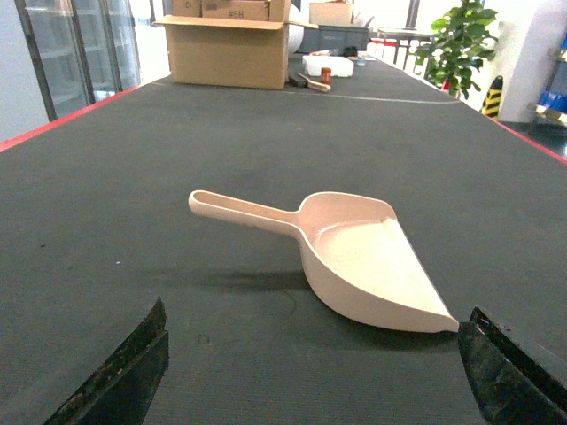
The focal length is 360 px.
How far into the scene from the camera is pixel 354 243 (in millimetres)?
480

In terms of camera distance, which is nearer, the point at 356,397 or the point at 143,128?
the point at 356,397

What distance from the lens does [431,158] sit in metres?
0.820

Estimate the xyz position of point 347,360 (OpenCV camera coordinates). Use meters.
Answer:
(0.051, 0.128, 0.321)

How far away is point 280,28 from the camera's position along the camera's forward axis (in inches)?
51.64

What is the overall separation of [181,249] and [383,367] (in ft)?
0.916

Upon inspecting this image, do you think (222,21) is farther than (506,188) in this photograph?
Yes

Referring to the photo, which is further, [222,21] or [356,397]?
[222,21]

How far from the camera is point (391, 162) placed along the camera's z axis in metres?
0.784

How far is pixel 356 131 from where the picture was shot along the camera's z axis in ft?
3.207

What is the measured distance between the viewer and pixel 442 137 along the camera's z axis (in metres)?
0.964

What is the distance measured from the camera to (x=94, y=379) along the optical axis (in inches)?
2.75

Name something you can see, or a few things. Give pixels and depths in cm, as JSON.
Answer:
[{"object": "tray", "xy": [359, 257], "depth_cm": 45.3}]

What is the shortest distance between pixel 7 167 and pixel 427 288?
74.2cm

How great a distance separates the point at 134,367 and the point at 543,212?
70.5 cm

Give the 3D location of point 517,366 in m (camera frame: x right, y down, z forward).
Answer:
(0.051, 0.033, 0.079)

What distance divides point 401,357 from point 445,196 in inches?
15.74

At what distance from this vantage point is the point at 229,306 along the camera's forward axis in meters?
0.371
